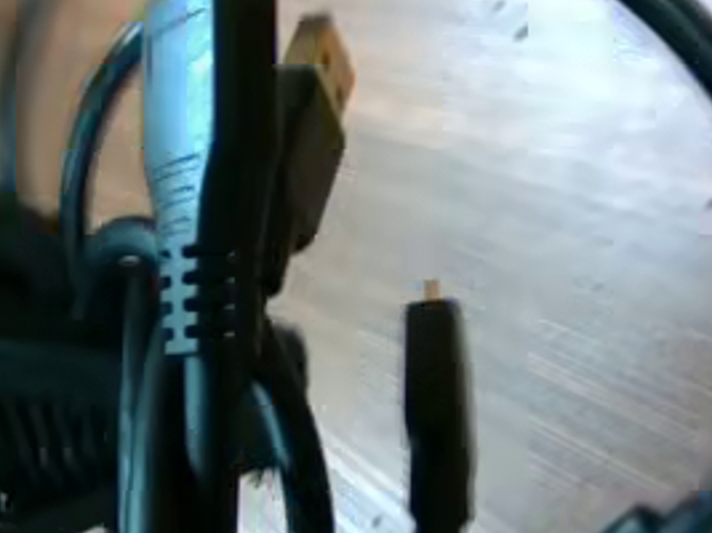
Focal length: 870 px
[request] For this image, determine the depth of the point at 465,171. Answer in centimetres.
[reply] around 35.5 cm
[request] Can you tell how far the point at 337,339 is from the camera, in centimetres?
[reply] around 39.8 cm
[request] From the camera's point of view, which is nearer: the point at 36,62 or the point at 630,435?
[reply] the point at 630,435
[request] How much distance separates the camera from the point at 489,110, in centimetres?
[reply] around 34.9 cm
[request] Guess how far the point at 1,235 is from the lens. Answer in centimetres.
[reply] around 16.5 cm
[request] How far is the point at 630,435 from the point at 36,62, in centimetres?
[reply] around 51.1 cm
